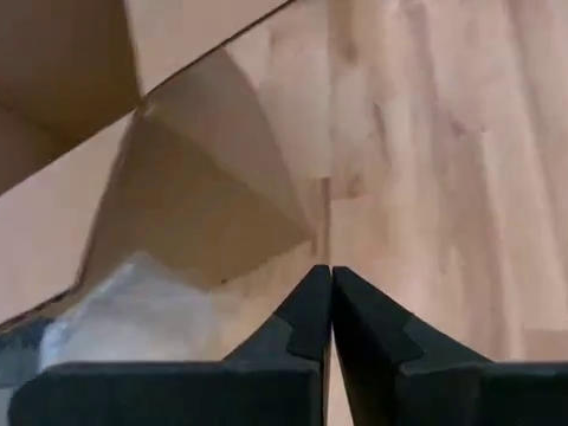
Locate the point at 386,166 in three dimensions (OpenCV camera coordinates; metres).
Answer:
(0.118, -0.054, 0.436)

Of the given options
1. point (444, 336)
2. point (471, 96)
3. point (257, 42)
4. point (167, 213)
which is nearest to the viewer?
point (444, 336)

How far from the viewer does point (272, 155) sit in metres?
0.449

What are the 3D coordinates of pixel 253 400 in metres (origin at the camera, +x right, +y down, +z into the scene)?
(-0.003, 0.017, 0.034)

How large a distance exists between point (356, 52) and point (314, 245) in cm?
26.6

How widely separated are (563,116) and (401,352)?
43.6 cm

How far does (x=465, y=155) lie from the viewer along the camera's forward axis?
40.5cm

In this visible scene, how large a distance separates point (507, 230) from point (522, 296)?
6.5cm

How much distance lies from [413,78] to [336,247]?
0.228 metres

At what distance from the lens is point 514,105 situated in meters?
0.403

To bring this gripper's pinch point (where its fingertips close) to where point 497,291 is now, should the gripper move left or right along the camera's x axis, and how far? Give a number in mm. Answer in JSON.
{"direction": "right", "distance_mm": 187}

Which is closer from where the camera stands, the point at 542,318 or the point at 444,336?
the point at 444,336

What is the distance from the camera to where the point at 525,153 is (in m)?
0.382

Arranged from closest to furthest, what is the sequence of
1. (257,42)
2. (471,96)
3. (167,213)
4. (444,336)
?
(444,336), (167,213), (471,96), (257,42)

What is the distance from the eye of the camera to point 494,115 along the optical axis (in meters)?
0.408

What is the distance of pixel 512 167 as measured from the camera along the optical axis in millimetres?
383

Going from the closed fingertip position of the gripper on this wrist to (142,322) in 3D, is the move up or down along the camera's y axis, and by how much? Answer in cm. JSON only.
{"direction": "down", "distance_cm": 11.8}

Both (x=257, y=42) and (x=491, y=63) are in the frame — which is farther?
(x=257, y=42)

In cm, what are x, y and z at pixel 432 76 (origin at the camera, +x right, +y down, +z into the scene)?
(17.8, -16.4, 45.1)

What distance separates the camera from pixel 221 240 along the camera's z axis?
37.0cm

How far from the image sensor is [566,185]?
35.9cm

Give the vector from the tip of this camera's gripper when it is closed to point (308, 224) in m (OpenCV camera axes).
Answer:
(0.014, -0.007, 0.335)

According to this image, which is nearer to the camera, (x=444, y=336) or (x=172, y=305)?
(x=444, y=336)

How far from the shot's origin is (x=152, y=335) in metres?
0.476

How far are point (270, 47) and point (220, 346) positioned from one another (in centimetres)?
41.9

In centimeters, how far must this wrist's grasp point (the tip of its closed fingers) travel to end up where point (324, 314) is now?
3.5

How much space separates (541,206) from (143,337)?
1.540 feet
